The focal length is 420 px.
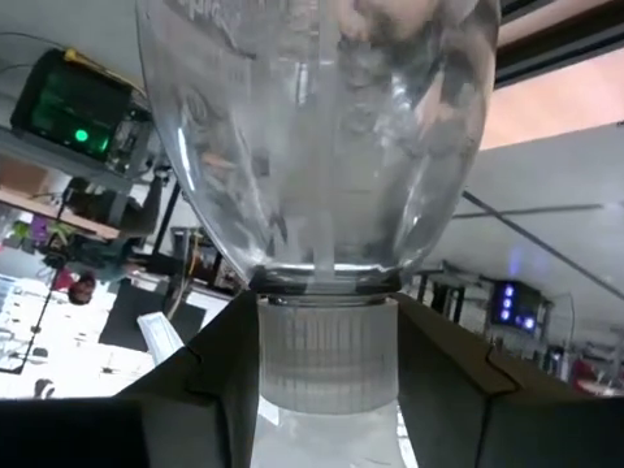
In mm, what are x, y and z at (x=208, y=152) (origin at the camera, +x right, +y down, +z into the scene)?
(-22, -17, 90)

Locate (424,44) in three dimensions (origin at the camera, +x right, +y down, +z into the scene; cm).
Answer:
(2.4, -4.0, 9.1)

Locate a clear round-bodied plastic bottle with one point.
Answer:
[313,130]

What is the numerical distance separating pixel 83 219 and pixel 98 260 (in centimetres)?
42.9

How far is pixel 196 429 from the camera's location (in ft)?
0.157

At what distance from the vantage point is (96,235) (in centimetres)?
253.8

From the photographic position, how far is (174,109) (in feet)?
0.297

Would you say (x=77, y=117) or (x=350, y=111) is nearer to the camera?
(x=350, y=111)

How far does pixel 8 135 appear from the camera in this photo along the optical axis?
2.209 meters

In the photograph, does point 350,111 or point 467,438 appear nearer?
point 467,438

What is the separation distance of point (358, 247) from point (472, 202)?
298.6 cm

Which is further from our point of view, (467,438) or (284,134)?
(284,134)

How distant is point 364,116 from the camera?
0.087 meters

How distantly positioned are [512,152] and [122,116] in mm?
2148

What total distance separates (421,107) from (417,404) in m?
0.062

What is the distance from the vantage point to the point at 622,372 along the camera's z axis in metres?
5.174

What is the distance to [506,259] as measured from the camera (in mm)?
3869

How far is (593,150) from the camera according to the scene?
194.4 cm
